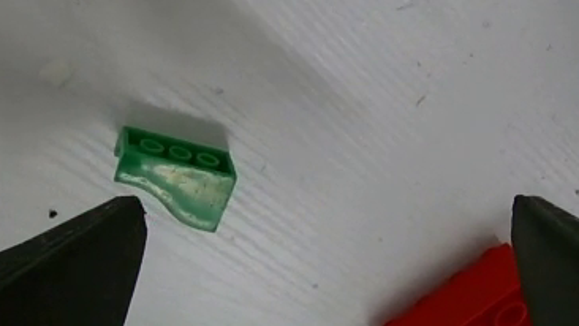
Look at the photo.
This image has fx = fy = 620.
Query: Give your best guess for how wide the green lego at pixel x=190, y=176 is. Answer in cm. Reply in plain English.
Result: A grasp on the green lego at pixel x=190, y=176 requires a jaw opening of about 2.0cm.
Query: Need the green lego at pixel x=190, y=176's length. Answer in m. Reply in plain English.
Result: Judging from the image, the green lego at pixel x=190, y=176 is about 0.031m long.
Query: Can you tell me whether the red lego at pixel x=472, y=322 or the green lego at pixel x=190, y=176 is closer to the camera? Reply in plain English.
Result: For the red lego at pixel x=472, y=322 versus the green lego at pixel x=190, y=176, closer to the camera is the green lego.
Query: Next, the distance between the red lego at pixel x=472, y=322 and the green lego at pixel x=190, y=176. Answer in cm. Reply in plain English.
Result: A straight line from the red lego at pixel x=472, y=322 to the green lego at pixel x=190, y=176 would be 11.5cm long.
